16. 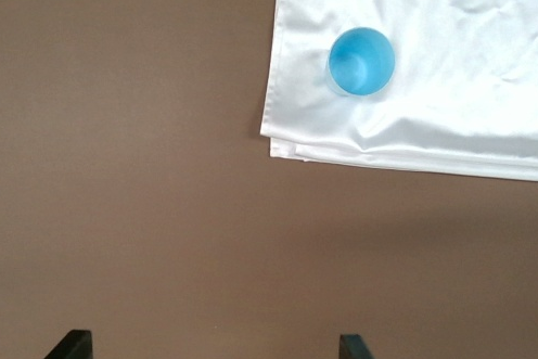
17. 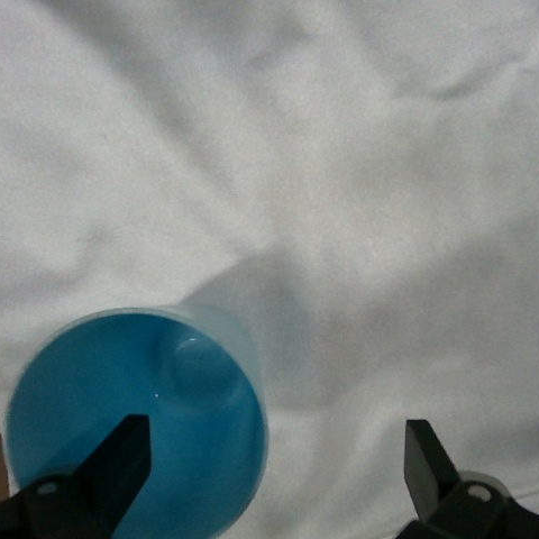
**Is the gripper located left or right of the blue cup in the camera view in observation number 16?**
Left

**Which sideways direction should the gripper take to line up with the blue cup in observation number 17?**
Left

